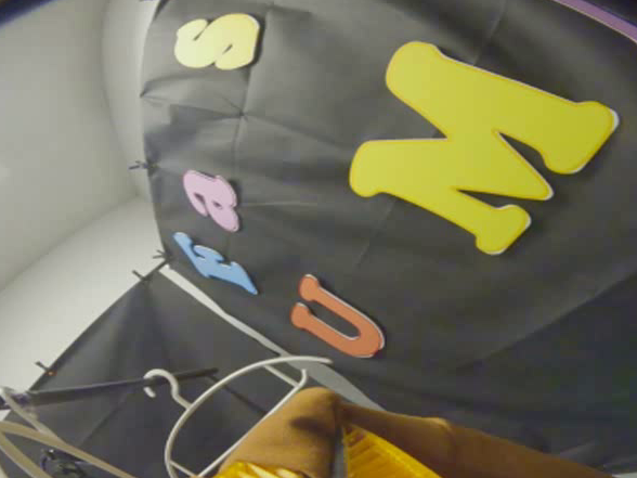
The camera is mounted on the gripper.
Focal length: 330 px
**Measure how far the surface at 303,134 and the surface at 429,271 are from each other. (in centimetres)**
34.5

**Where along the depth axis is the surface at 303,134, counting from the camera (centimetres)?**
53.4

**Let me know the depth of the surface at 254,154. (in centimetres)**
61.8

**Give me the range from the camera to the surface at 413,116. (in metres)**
0.409

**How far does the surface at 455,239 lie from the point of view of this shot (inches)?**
19.6

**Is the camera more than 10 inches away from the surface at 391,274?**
Yes

